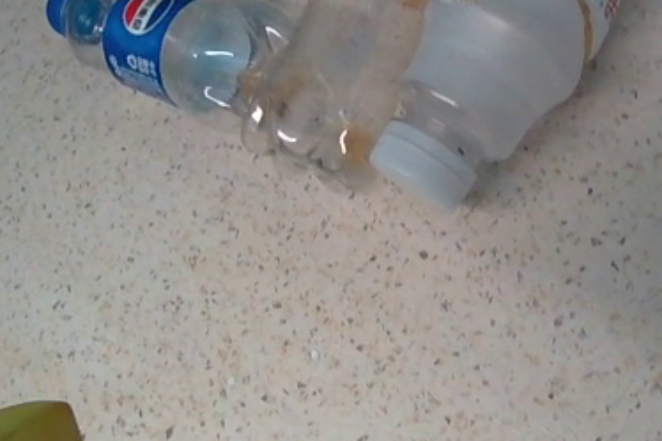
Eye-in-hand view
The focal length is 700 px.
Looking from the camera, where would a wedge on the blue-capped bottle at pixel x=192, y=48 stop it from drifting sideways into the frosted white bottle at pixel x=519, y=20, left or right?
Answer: right
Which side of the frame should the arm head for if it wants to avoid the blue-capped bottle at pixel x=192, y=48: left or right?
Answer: right
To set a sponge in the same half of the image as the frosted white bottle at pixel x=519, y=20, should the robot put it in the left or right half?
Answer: right
